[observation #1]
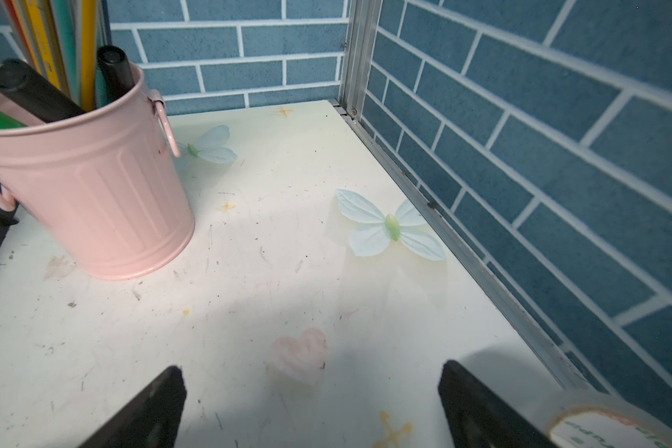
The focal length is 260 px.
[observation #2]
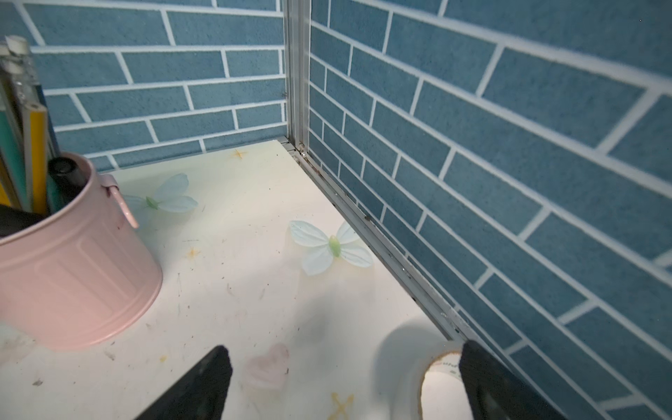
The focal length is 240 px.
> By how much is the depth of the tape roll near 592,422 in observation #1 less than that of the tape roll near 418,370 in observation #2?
4.8 centimetres
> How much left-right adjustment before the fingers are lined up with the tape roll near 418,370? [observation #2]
5.9 centimetres right
